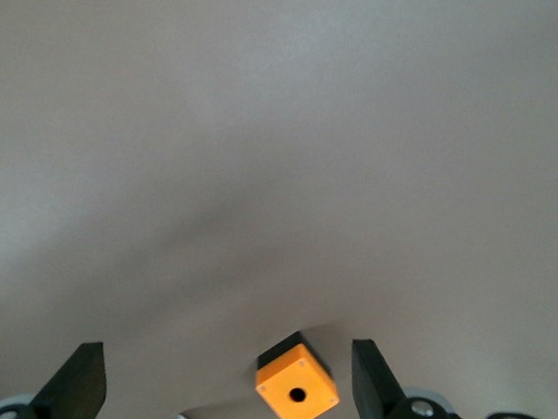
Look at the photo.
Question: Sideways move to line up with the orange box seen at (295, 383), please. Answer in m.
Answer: right by 0.061

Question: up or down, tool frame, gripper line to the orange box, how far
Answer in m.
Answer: down by 0.206

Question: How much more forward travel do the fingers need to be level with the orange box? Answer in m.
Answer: 0.319

